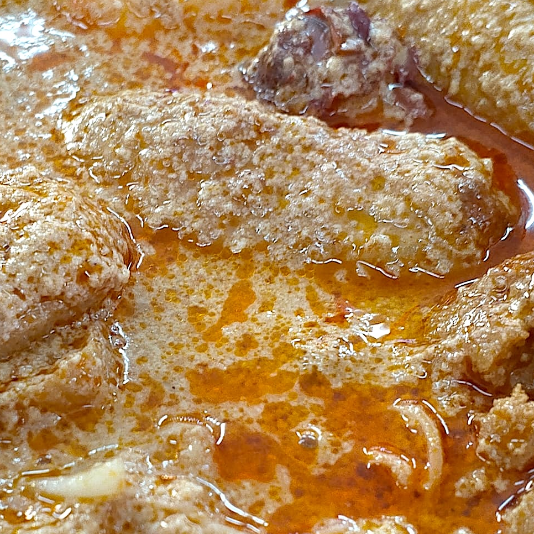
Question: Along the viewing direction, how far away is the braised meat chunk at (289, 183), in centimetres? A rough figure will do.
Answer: 20 cm

